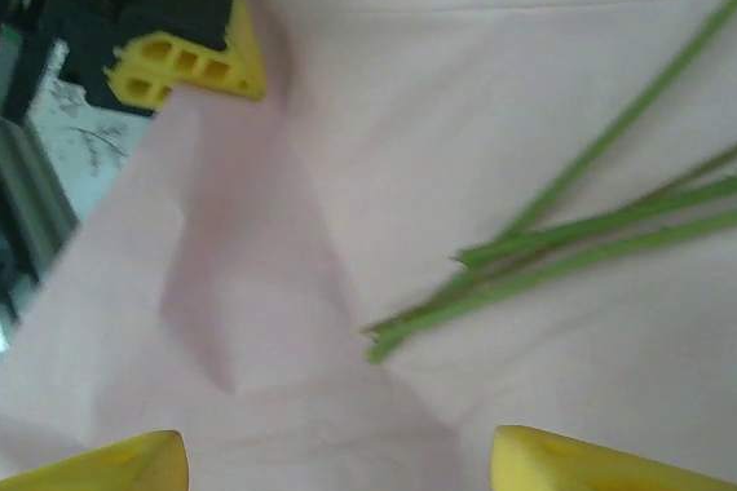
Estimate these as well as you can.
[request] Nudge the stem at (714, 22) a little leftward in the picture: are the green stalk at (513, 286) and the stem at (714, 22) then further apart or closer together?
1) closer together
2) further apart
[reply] 1) closer together
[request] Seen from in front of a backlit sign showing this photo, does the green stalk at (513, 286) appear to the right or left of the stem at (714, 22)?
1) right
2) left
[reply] 2) left
